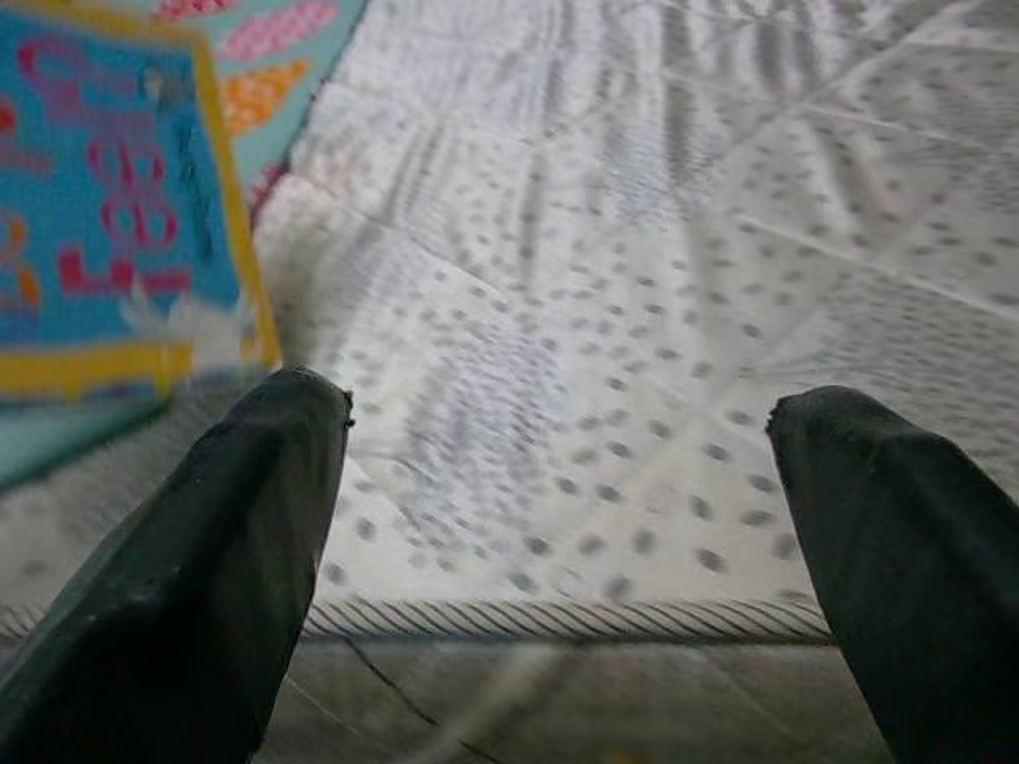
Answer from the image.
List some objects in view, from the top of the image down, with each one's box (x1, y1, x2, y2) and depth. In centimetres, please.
- white spotted quilt: [0, 0, 1019, 637]; 29.7 cm
- blue and yellow book: [0, 2, 279, 407]; 24.4 cm

